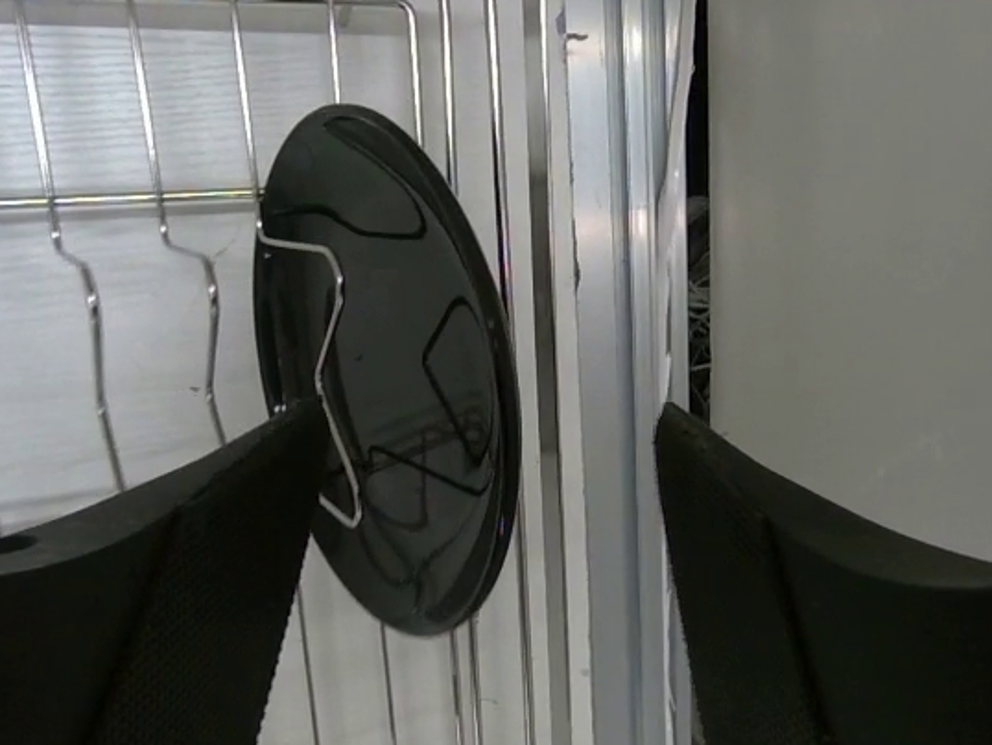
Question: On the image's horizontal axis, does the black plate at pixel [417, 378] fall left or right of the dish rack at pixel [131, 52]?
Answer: right

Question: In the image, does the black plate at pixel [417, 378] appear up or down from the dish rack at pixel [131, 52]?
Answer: down

